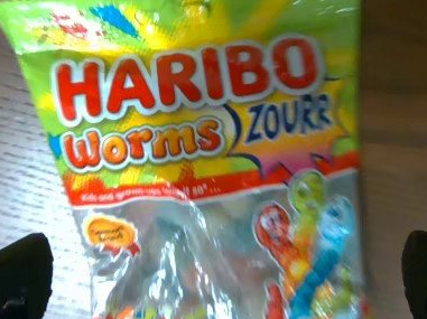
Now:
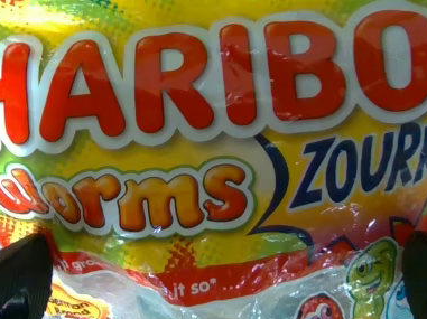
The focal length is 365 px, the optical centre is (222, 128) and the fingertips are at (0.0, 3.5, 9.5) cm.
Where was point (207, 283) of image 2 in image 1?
[201, 186]
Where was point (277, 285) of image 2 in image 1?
[243, 190]
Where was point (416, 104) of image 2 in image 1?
[308, 84]
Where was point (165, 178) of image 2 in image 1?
[176, 128]
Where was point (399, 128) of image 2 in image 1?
[301, 97]
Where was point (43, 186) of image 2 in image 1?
[106, 139]
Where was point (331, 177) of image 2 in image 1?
[266, 125]
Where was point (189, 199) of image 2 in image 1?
[190, 138]
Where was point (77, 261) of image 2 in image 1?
[120, 192]
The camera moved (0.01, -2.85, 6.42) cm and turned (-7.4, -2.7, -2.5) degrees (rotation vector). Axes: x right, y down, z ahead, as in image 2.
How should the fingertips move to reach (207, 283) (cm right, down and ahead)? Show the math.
In image 1: (201, 186)
Lens distortion: small
With the camera's turn undone = (201, 186) rotated by (7.4, 2.7, 2.5) degrees = (217, 138)
Disparity in y = 138 − 283 = -145 px
Pixels from centre = 138 − 128 = 10 px
Depth = (focal length × move down − pixels from centre × move ahead) / disparity = (365 × (-2.85) − 10 × 6.42) / (-145) = (-1040.25 − 64.2) / (-145) = -1104.45 / (-145) = 7.6 cm
Right of the camera = (x − centre x) × depth / focal length = (207 − 222) × 7.6 / 365 = -0.3 cm
Down from the camera = (y − centre y) × depth / focal length = (283 − 128) × 7.6 / 365 = 3.2 cm
From the fingertips = (right, down, depth) − fingertips = (-0.3, 3.2, 7.6) − (0.0, 3.5, 9.5) = (-0.3, -0.3, -1.9) cm
Would closing now pinch that exact spot? yes
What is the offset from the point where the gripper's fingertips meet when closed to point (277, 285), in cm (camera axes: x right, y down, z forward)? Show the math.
In image 1: (243, 190)
Lens distortion: small
With the camera's turn undone = (243, 190) rotated by (7.4, 2.7, 2.5) degrees = (258, 144)
Disparity in y = 144 − 285 = -141 px
Pixels from centre = 144 − 128 = 16 px
Depth = (focal length × move down − pixels from centre × move ahead) / disparity = (365 × (-2.85) − 16 × 6.42) / (-141) = (-1040.25 − 102.72) / (-141) = -1142.97 / (-141) = 8.1 cm
Right of the camera = (x − centre x) × depth / focal length = (277 − 222) × 8.1 / 365 = 1.2 cm
Down from the camera = (y − centre y) × depth / focal length = (285 − 128) × 8.1 / 365 = 3.5 cm
From the fingertips = (right, down, depth) − fingertips = (1.2, 3.5, 8.1) − (0.0, 3.5, 9.5) = (1.2, 0.0, -1.4) cm
Would closing now pinch that exact spot? yes
